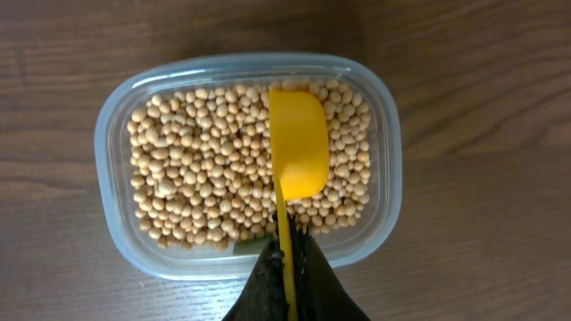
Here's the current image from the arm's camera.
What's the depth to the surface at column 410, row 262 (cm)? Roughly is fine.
24cm.

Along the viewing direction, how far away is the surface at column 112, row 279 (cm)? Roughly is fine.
23cm.

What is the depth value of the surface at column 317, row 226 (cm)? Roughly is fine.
17cm.

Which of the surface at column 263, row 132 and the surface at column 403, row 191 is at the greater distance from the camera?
The surface at column 403, row 191.

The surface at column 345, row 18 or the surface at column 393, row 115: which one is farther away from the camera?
The surface at column 345, row 18.

